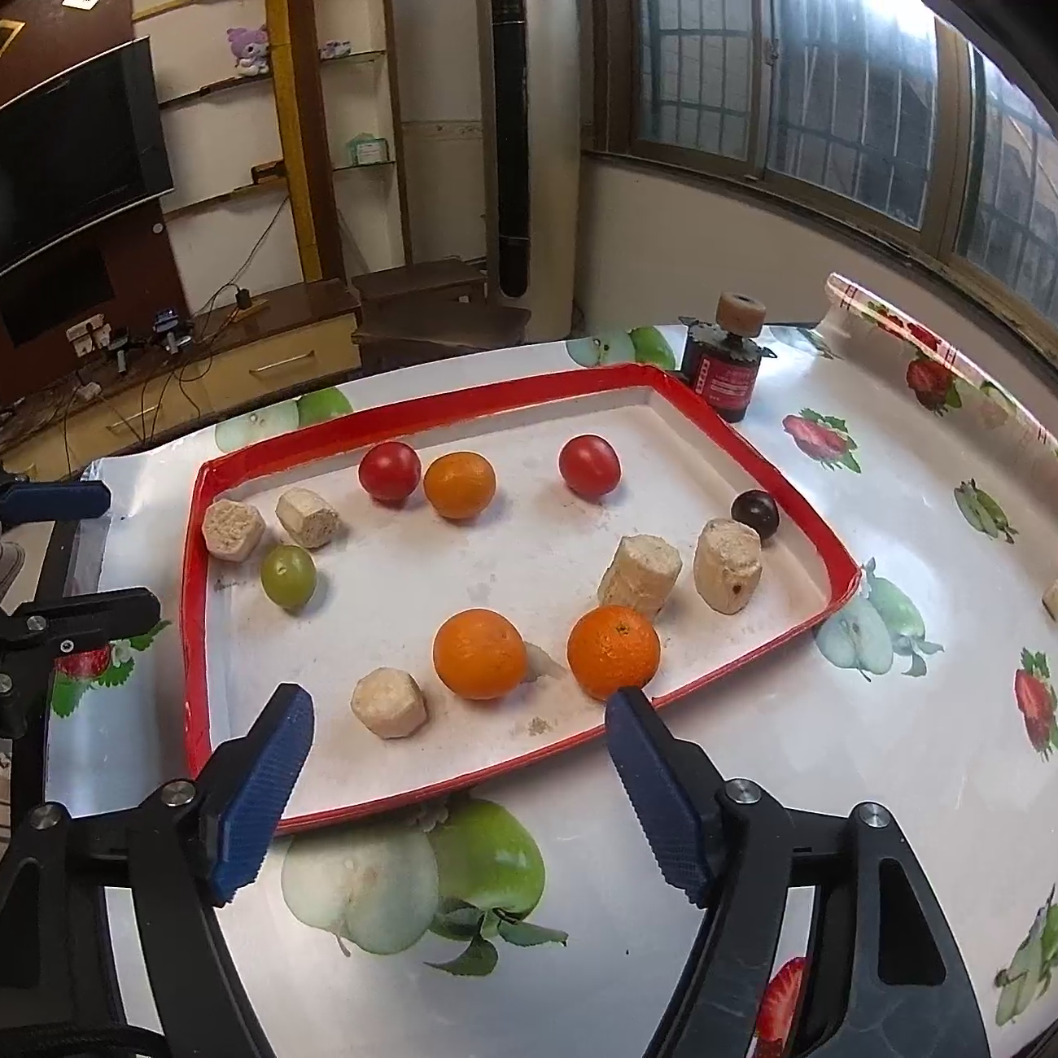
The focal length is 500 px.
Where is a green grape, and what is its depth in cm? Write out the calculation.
Location: (287, 576)
Edges: (270, 600), (308, 553)
Span in the image = √((308 - 270)² + (600 - 553)²) = 60 px
True span ≈ 2.7 cm
Distance = focal length · true span / span in the image = 500 · 2.7 / 60 = 22.5 cm
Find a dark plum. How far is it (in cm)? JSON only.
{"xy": [755, 511], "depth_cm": 22.7}
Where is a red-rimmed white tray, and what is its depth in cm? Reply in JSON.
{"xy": [194, 586], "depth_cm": 20.5}
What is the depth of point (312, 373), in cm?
165.9
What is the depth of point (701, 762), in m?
0.081
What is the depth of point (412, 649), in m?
0.208
